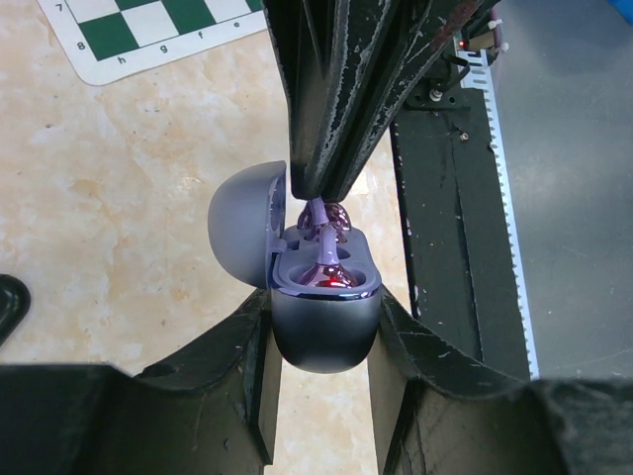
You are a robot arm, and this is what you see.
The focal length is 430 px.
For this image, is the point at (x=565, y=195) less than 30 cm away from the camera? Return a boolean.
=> false
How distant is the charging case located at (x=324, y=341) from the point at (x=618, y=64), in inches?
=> 25.2 in
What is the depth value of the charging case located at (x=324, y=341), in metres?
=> 0.097 m
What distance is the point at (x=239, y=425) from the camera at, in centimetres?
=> 8.3 cm
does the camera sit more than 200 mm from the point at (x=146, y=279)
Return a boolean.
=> true
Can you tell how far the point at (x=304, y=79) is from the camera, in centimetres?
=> 11.9 cm
